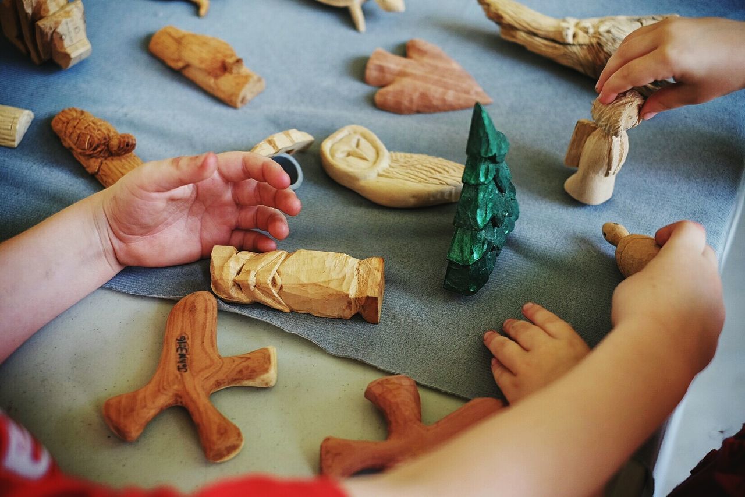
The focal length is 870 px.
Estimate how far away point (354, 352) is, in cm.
44.7
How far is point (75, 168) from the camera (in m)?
0.555
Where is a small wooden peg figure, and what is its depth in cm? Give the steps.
Location: (601, 148)
Edge pixels: (579, 200), (631, 90)
Size in pixels = √((631 - 579)² + (200 - 90)²) = 122 px
Real size ≈ 7.0 cm
Distance from the camera = focal length · real size / size in pixels = 870 · 7.0 / 122 = 49.9 cm
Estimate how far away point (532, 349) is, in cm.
42.6
